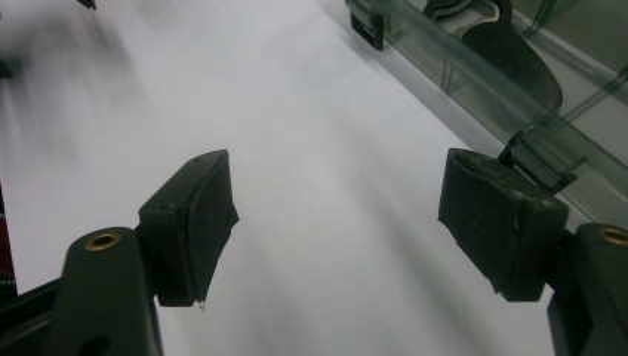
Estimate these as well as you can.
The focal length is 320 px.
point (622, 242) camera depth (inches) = 2.5
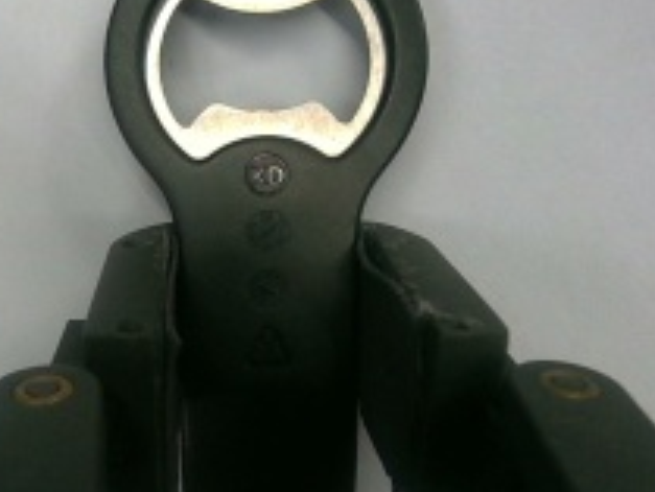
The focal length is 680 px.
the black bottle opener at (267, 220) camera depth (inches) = 3.4
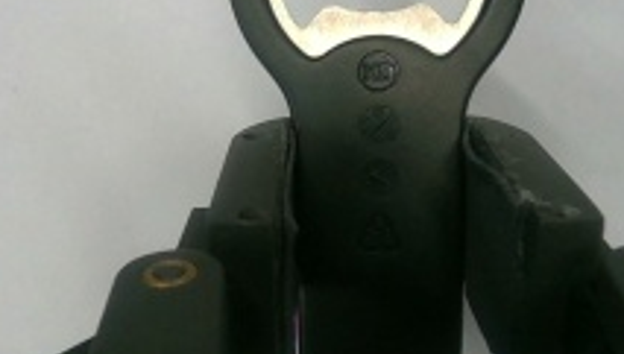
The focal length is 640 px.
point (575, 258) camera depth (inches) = 2.8
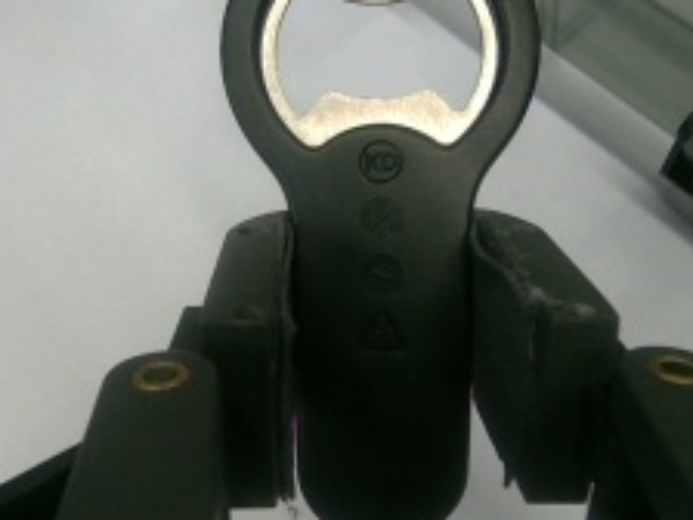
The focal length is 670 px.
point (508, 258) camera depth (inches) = 3.2
